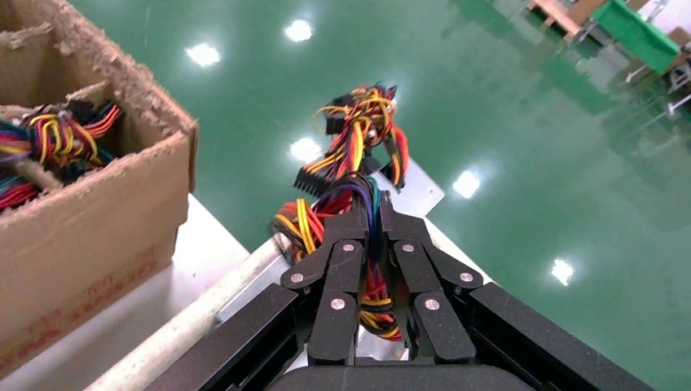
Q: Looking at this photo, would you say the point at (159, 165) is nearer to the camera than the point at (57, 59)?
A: Yes.
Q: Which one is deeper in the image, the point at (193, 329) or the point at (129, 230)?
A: The point at (129, 230).
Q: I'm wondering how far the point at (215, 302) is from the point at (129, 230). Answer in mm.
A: 118 mm.
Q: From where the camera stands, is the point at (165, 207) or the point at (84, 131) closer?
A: The point at (84, 131).
